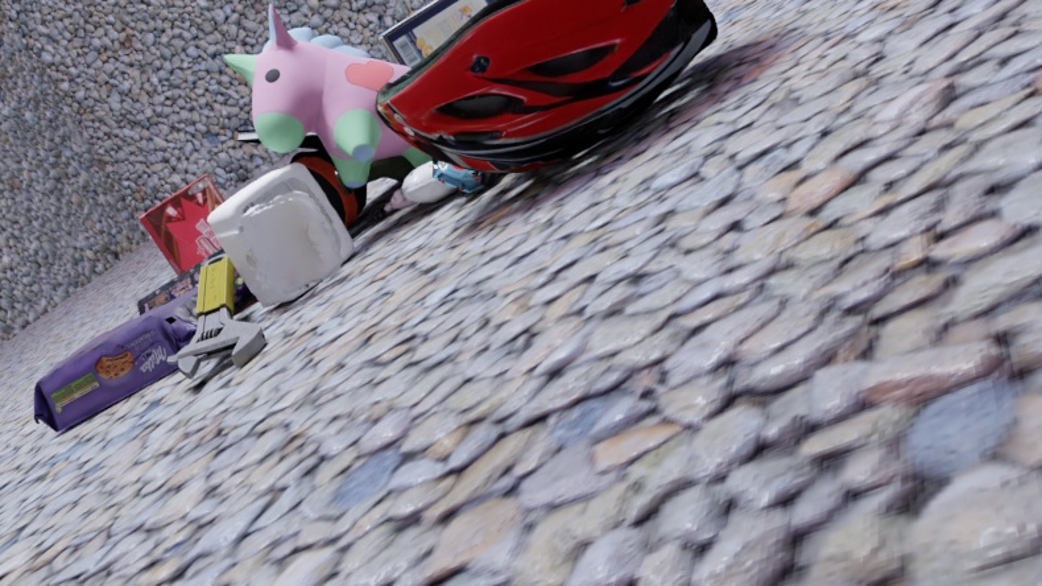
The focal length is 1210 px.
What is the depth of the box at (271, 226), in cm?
107.9
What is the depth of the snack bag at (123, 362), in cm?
116.7
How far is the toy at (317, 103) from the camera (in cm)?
115.4
